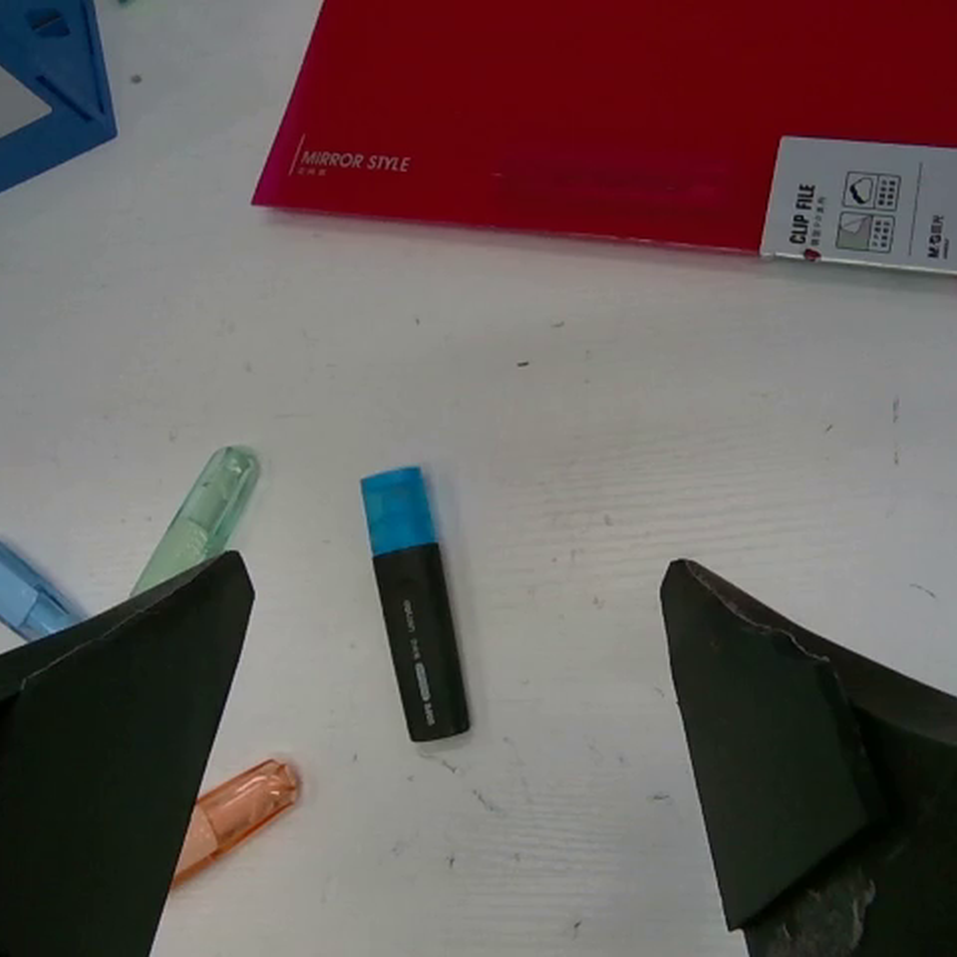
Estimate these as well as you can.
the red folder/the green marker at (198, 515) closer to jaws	The green marker
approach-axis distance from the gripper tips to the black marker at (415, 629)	6.6 cm
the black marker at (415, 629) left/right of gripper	Left
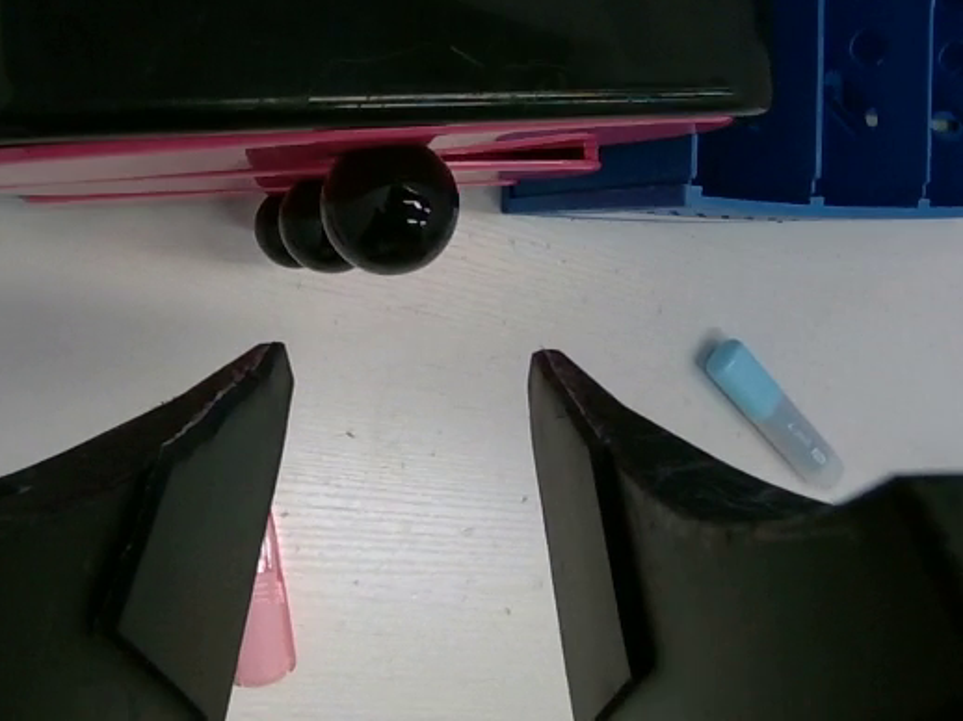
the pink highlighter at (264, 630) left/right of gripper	Left
